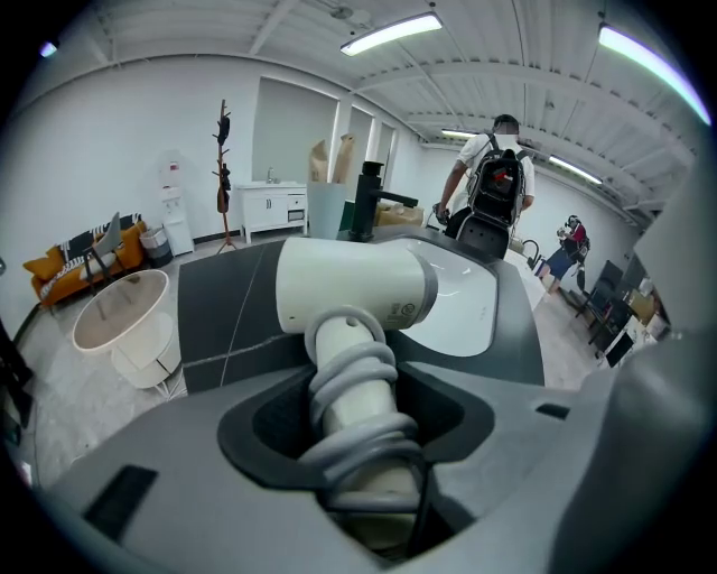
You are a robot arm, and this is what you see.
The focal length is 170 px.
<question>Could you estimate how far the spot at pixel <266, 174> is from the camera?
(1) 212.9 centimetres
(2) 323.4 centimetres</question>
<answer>1</answer>
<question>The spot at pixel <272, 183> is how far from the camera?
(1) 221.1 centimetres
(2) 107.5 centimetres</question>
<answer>1</answer>
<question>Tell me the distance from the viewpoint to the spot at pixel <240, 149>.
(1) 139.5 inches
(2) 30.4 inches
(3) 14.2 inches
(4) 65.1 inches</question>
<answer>4</answer>
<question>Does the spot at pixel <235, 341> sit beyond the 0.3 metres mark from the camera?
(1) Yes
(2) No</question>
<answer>2</answer>
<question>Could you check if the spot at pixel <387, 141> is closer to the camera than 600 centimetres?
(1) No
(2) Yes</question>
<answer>2</answer>
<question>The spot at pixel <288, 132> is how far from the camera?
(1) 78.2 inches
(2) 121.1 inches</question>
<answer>1</answer>
